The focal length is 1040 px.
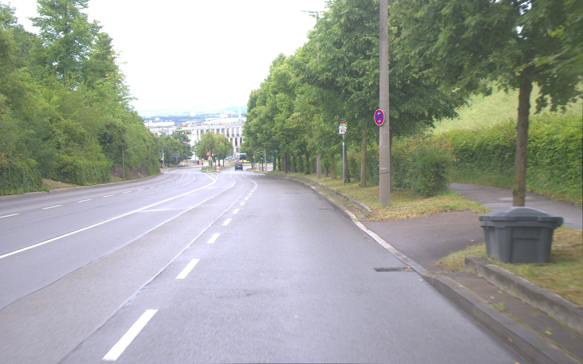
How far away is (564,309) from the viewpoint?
8.99 m

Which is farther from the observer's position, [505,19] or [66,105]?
[66,105]

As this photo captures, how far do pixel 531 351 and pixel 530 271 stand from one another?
301 cm

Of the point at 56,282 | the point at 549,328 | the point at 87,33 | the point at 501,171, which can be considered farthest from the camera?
the point at 87,33

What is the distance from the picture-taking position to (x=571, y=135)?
26.1m

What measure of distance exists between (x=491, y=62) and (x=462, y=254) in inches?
124

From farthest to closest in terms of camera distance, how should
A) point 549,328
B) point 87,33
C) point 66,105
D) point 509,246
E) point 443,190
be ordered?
point 87,33 > point 66,105 > point 443,190 > point 509,246 > point 549,328

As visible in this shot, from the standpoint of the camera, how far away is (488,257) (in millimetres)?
14647

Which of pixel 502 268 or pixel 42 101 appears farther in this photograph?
pixel 42 101

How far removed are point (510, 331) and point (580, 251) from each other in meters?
4.78

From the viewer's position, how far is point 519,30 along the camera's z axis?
558 inches

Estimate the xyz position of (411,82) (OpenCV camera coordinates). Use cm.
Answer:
(374, -293, 3195)

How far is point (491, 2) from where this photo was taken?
1479 cm

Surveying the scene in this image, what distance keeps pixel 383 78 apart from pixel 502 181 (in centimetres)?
770

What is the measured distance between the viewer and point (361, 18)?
3209 centimetres

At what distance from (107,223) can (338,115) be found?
18.3 m

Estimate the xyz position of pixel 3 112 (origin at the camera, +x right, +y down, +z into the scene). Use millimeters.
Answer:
(-12432, -2856, 45263)

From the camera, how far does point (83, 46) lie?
76.3m

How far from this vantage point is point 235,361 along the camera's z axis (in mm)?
8104

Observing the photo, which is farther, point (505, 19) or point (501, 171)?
point (501, 171)

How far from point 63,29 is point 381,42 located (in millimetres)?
51357

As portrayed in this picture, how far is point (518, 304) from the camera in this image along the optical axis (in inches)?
405

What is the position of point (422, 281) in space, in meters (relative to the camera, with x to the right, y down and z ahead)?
(1.74, 1.34, 13.57)
